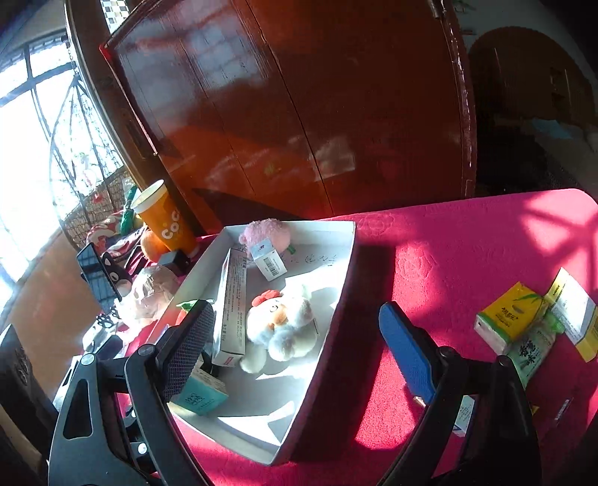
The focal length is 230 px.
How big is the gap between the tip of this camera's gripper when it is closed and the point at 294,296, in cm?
9.0

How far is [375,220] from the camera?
0.350m

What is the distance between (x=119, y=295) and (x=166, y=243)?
0.169 meters

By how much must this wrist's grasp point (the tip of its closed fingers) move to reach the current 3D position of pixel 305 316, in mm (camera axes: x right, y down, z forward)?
(8, 30, 75)

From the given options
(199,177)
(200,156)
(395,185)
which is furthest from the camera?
(199,177)

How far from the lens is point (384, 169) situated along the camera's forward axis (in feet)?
1.040

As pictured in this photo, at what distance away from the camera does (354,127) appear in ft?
0.934

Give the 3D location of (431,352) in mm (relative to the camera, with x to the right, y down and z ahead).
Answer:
(52, 41, 70)

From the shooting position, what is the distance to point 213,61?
0.241 m

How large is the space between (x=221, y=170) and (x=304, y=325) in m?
0.304

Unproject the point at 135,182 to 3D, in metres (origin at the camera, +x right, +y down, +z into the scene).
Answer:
(-0.375, -0.144, 0.429)

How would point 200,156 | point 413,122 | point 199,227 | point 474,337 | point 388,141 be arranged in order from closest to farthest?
point 474,337, point 413,122, point 388,141, point 200,156, point 199,227

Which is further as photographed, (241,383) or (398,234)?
(398,234)

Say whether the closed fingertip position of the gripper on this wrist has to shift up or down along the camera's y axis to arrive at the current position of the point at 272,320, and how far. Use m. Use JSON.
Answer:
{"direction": "down", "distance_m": 0.037}

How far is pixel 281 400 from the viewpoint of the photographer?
19.9 centimetres

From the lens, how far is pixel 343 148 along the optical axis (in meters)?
0.310

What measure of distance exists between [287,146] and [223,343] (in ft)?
0.925

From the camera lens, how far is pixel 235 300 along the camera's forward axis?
27.1cm

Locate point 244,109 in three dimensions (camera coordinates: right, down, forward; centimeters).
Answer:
(-7.6, -20.0, 29.4)

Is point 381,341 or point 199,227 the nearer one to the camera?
point 381,341

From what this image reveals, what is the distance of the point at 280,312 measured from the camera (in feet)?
0.698

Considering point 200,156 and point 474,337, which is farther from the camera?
point 200,156

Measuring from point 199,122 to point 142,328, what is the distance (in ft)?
1.247

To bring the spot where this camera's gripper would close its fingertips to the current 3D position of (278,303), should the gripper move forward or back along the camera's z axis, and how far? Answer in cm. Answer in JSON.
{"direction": "forward", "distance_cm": 9.6}

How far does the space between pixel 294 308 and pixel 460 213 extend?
0.289 meters

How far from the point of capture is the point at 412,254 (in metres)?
0.278

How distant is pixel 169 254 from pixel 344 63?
45.8 centimetres
